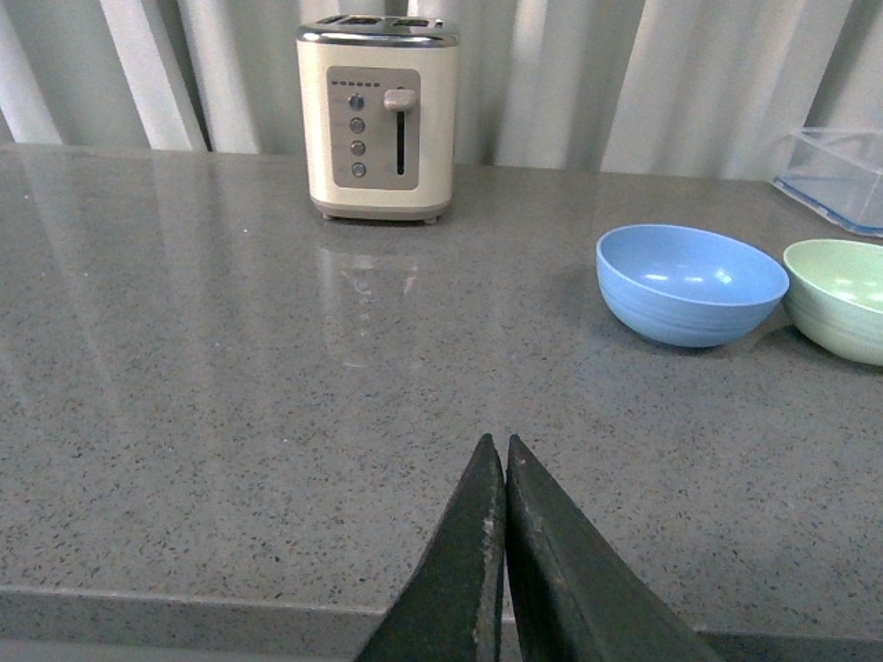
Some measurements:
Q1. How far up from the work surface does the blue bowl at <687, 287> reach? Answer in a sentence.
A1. The blue bowl at <687, 287> rises 5.7 cm from the work surface.

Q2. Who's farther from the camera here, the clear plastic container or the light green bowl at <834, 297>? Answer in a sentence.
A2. Of the clear plastic container and the light green bowl at <834, 297>, the one farther from the camera is the clear plastic container.

